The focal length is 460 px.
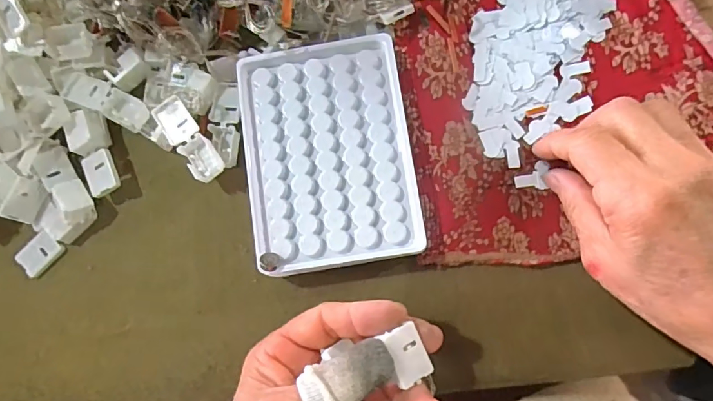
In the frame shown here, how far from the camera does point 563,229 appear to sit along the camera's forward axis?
10.43 inches

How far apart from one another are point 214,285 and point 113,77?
152mm

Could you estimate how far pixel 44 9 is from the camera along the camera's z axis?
29.4 centimetres

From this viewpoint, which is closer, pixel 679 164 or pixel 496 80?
pixel 679 164

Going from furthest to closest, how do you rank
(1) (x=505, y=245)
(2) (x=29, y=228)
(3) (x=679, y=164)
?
1. (2) (x=29, y=228)
2. (1) (x=505, y=245)
3. (3) (x=679, y=164)

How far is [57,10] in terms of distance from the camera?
0.298 m

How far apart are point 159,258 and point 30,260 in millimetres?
84

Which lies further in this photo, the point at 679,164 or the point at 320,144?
the point at 320,144

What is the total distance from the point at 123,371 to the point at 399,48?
10.34 inches

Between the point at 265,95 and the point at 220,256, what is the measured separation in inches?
4.12

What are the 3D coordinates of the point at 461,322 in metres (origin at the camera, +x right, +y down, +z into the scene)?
(0.061, 0.072, 0.270)

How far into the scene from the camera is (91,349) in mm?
286

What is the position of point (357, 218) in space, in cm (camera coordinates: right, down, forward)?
(0.0, 1.0, 25.9)

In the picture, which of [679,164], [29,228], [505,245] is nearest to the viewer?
[679,164]

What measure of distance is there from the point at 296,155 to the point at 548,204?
0.493 feet

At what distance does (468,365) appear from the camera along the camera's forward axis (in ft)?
0.859

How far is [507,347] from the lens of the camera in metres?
0.265

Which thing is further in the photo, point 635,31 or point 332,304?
point 635,31

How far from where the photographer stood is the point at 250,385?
0.225m

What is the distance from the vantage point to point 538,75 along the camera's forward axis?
0.274 m

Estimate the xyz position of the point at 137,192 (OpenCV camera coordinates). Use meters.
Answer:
(-0.144, -0.005, 0.301)

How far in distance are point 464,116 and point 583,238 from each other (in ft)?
0.312

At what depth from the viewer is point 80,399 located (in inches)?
11.09
